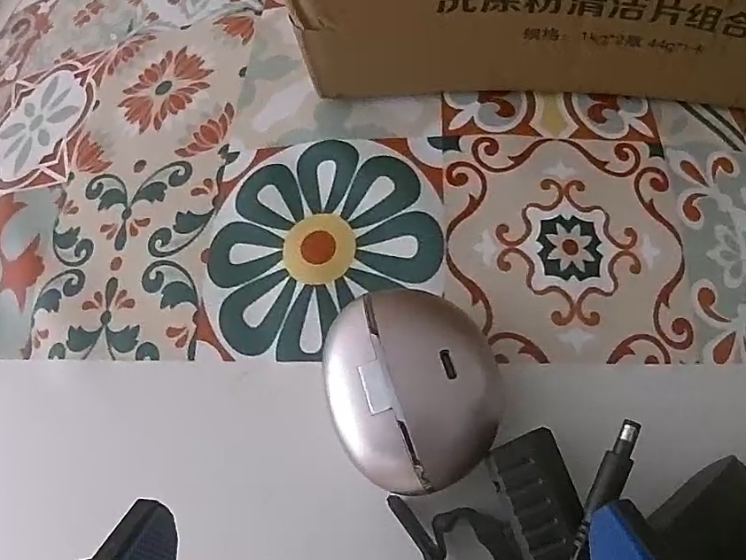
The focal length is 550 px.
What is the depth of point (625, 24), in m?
0.153
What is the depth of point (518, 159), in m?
0.195
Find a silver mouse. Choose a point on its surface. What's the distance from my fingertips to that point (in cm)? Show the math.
Where the fingertips would meet: at (382, 497), depth ≈ 13.1 cm
Silver mouse: at (411, 370), depth ≈ 15.1 cm
Ahead = object depth − fingertip depth = 15.1 − 13.1 = 2.0 cm
Right of the fingertips ≈ 0.8 cm
Down from the fingertips ≈ -3.0 cm
Total distance = √(ahead² + right² + down²) = √(2.0² + 0.8² + (-3.0)²) = 3.7 cm
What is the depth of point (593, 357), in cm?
17.3
